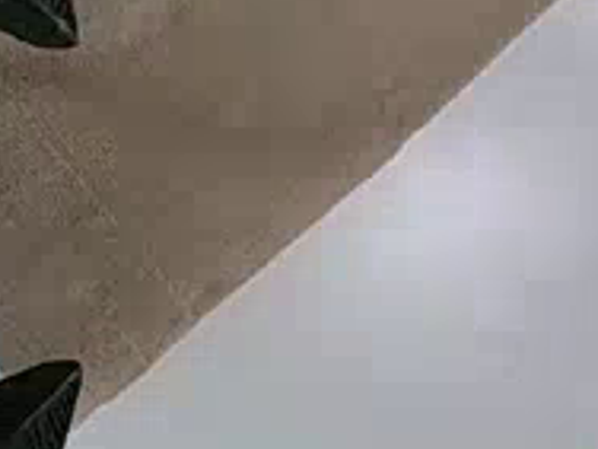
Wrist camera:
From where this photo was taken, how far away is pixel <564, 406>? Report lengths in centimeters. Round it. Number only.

55

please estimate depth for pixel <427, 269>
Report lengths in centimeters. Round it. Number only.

42

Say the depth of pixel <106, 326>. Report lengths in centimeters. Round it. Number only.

27

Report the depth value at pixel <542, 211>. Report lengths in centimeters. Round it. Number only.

48

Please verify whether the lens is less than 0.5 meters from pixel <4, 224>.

yes

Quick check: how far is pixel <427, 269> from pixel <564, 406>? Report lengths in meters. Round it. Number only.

0.23

